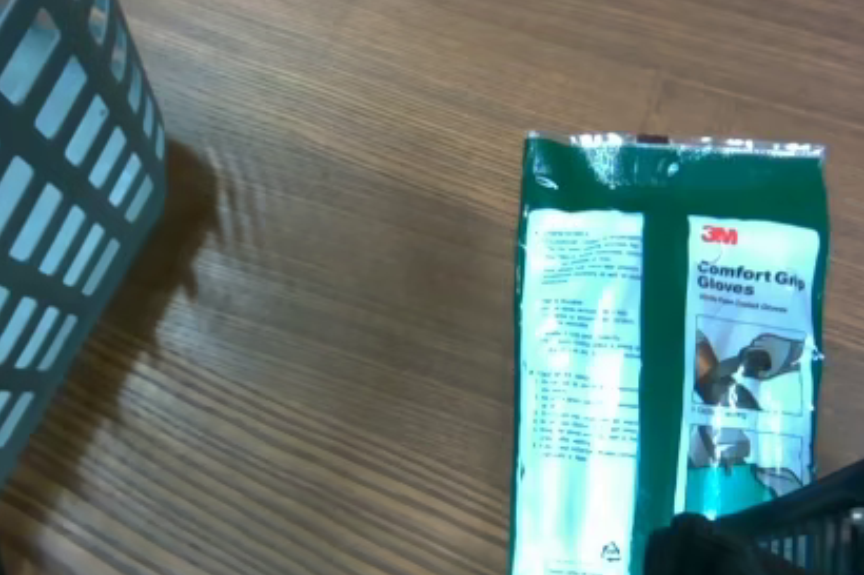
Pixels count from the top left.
What depth would a depth sensor at the camera report for the package located at (673, 251)? Reply in plain English.
The camera sees the package located at (673, 251) at a depth of 0.307 m.
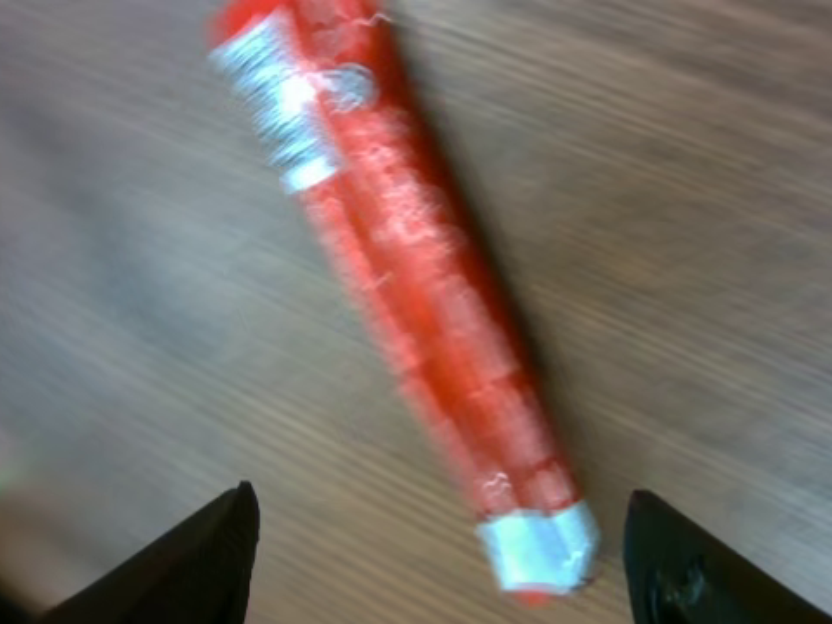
What depth would a depth sensor at the camera report for the red squeeze bottle? Reply in plain English.
The camera sees the red squeeze bottle at a depth of 0.103 m.
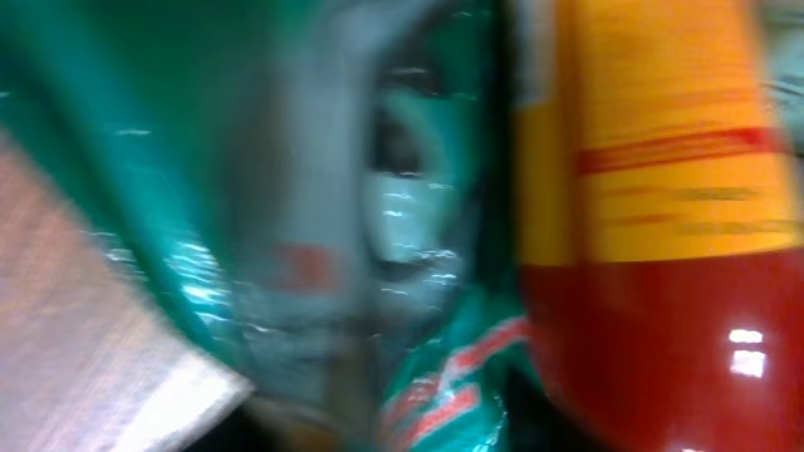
What depth would a depth sensor at the camera report for the red squeeze bottle? Reply in plain English.
The camera sees the red squeeze bottle at a depth of 0.084 m.
